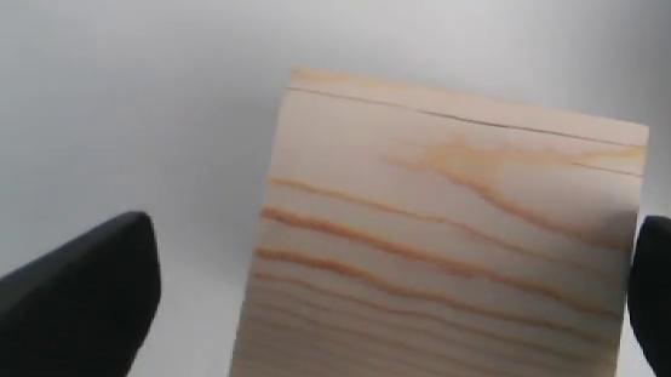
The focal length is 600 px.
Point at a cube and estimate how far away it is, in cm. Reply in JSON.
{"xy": [448, 255], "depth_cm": 11.3}
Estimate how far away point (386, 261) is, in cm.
11.4
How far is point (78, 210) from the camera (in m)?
0.219
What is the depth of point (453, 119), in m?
0.115
